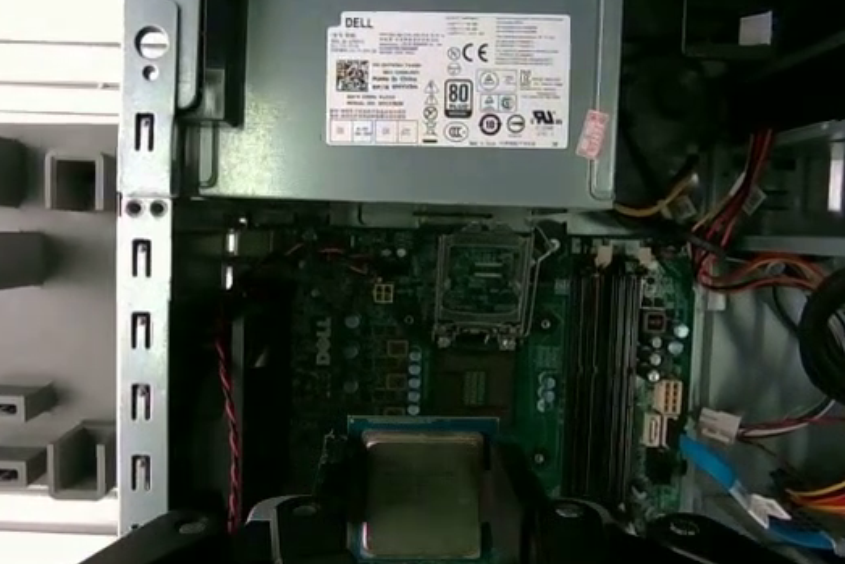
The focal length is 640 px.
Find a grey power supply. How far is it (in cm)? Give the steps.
Location: (428, 73)
Opposite edges: (246, 71), (617, 84)
Size in pixels = sqrt((617 - 246)^2 + (84 - 71)^2) = 371 px
Real size: about 11.9 cm
Distance from the camera = focal length * real size / size in pixels = 640 * 11.9 / 371 = 20.5 cm
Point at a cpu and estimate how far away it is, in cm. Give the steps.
Location: (422, 485)
Opposite edges: (425, 432), (425, 559)
Size in pixels = 559 - 432 = 127 px
Real size: about 3.3 cm
Distance from the camera = focal length * real size / size in pixels = 640 * 3.3 / 127 = 16.6 cm
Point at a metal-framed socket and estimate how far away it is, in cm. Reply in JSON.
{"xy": [487, 285], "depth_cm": 34.9}
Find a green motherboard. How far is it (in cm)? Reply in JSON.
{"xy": [370, 346], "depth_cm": 35.1}
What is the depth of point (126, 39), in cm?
19.0
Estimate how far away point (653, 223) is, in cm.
33.9
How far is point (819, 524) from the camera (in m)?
0.322
